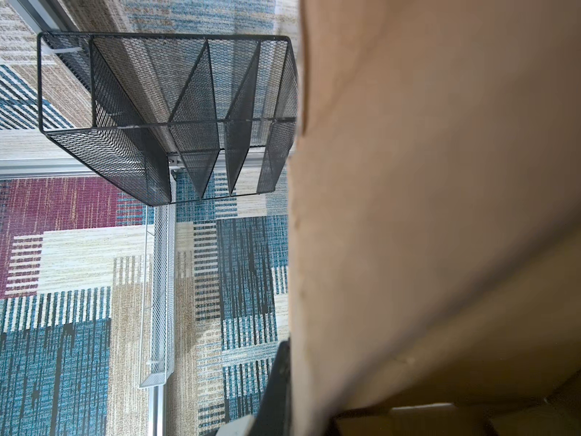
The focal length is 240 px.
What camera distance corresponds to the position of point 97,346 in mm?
586

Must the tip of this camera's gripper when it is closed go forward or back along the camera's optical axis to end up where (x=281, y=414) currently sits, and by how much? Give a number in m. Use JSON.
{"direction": "back", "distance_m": 0.033}

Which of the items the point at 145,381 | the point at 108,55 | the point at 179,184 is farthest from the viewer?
the point at 179,184

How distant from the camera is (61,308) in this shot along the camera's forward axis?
0.59 metres

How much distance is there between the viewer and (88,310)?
23.59 inches

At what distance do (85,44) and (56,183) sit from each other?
0.51 meters

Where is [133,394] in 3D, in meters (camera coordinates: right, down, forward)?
(-0.363, 0.382, 0.578)

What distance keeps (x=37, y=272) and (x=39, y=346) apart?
0.515 ft

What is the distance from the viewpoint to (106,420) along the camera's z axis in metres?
0.56

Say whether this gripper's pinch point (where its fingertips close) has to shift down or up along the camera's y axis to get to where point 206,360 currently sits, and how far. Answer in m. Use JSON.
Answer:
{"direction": "down", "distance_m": 0.284}

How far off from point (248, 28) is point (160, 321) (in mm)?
603

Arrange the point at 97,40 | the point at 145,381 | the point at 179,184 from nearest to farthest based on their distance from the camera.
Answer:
1. the point at 97,40
2. the point at 145,381
3. the point at 179,184

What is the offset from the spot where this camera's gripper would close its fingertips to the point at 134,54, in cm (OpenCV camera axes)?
(-23.8, -28.4, 28.0)

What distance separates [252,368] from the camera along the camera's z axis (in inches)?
24.90

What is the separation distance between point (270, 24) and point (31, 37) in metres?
0.34

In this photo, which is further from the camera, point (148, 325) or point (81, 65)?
point (148, 325)

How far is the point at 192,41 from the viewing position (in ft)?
1.07

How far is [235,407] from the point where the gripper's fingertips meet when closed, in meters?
0.65

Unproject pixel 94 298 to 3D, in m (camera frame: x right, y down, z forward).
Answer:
(-0.476, 0.184, 0.606)

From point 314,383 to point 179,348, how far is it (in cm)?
66.4

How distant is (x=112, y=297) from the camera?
24.17 inches

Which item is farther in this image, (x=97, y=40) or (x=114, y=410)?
(x=114, y=410)

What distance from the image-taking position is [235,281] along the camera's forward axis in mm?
671

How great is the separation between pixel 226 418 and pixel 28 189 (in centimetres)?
73.5

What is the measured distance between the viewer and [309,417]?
6.1 cm

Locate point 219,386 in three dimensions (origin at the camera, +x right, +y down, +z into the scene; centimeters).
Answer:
(-17.5, 38.8, 61.2)

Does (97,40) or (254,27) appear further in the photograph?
(254,27)
